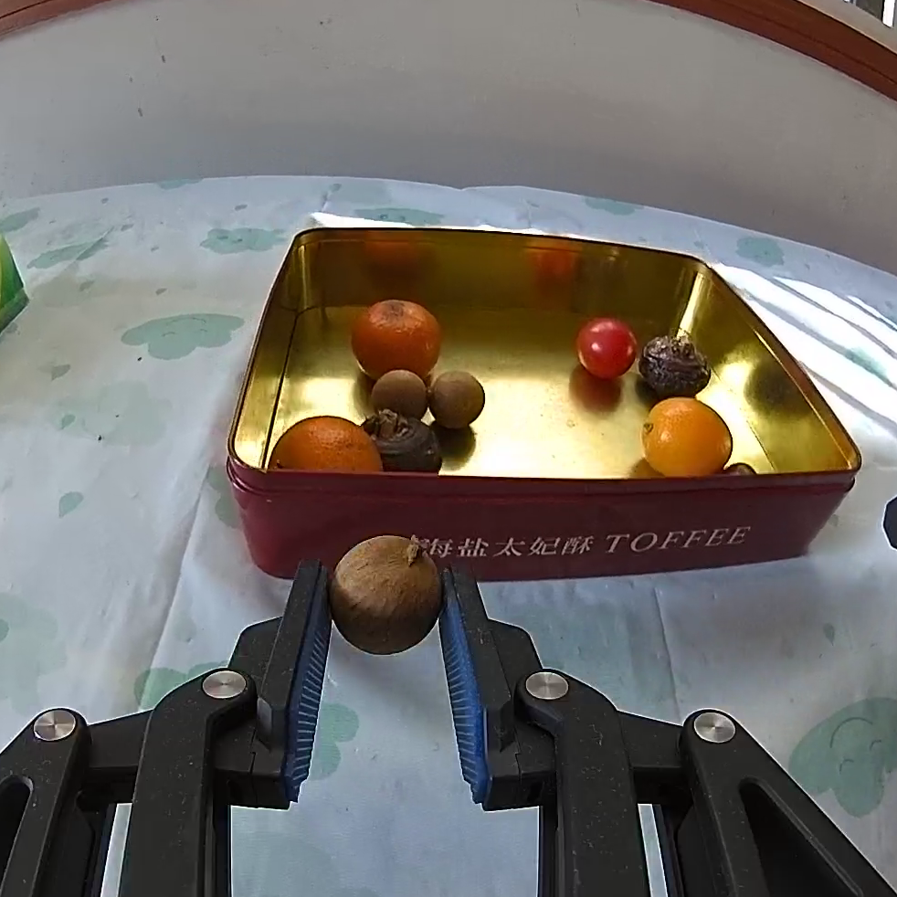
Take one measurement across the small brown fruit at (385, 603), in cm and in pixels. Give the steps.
True size ≈ 2.5 cm
Endpoints: (385, 536), (385, 654)
Size in pixels = 654 − 536 = 118 px
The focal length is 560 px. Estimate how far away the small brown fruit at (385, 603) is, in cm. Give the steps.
Distance from the camera = focal length × true size ÷ size in pixels = 560 × 2.5 ÷ 118 = 11.9 cm
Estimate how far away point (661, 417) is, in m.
0.209
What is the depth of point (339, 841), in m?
0.121
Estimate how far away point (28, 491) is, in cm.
20.7
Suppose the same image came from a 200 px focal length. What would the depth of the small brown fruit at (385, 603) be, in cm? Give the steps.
Distance from the camera = focal length × true size ÷ size in pixels = 200 × 2.5 ÷ 118 = 4.2 cm
